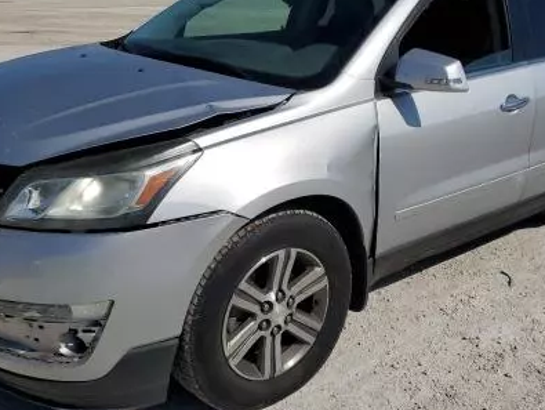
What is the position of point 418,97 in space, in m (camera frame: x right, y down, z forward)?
(0.65, -0.48, 3.42)

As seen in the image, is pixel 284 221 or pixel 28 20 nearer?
pixel 284 221

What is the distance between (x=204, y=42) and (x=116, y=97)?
0.98 metres

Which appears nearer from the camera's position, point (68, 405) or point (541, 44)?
point (68, 405)

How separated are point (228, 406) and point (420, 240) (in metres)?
1.25

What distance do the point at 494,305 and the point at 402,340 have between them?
66cm

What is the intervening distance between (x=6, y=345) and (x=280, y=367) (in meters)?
1.03

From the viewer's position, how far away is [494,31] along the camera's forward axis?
3913 millimetres

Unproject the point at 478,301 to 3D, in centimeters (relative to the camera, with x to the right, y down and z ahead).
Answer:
(108, 51, 405)

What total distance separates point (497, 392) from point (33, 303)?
188cm

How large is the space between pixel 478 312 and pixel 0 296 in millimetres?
2352

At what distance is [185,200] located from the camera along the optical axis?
264 cm

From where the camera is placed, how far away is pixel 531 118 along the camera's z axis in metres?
4.01

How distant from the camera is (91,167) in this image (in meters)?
2.61

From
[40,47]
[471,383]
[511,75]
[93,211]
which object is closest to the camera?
[93,211]

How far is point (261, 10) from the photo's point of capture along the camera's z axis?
4315 mm

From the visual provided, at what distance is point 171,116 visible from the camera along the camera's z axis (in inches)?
111

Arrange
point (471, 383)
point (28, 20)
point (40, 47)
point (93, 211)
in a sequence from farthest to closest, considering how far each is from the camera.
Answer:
point (28, 20) → point (40, 47) → point (471, 383) → point (93, 211)

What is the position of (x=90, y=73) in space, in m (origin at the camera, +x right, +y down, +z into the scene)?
(-0.78, -0.57, 3.42)

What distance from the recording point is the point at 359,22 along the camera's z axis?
346 cm

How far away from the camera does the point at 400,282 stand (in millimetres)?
4271

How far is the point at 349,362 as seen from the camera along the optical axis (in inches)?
136

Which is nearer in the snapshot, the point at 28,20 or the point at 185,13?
the point at 185,13
